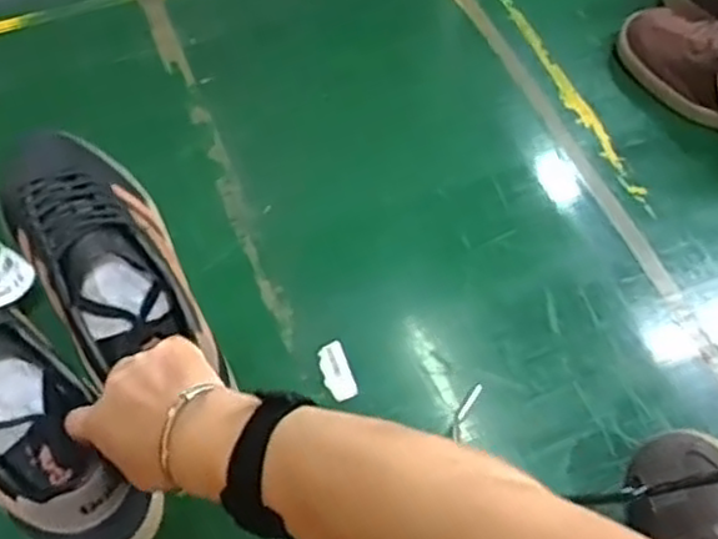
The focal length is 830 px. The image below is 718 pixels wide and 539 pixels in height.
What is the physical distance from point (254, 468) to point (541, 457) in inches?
11.91

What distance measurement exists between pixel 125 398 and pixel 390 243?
0.30 m

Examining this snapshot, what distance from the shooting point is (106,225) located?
0.56m

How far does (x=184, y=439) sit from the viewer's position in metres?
0.44

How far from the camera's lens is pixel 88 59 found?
77.4 centimetres

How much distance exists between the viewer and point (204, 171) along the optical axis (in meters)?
0.72

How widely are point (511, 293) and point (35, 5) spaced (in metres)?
0.54

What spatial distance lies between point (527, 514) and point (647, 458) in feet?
0.75

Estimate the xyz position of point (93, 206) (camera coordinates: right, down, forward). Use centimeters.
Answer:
(-18.9, -4.6, 58.6)

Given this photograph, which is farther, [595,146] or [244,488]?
[595,146]

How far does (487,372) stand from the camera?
0.66 meters

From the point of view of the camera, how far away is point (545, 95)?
76.2 centimetres

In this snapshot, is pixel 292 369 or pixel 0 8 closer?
pixel 292 369

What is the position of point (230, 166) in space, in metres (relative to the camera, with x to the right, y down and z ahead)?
(-0.113, -0.091, 0.716)

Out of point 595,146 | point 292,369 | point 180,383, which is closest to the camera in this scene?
point 180,383

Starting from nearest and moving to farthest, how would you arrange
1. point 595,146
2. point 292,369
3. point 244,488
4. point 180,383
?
point 244,488
point 180,383
point 292,369
point 595,146

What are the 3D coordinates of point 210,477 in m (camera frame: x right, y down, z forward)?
(-0.074, 0.102, 0.424)

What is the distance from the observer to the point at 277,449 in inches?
15.51

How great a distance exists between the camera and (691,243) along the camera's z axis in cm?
71.1

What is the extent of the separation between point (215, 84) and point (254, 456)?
456 mm

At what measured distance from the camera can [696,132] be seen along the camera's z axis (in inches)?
30.31

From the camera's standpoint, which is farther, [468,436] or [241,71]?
[241,71]

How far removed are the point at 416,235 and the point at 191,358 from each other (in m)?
0.28
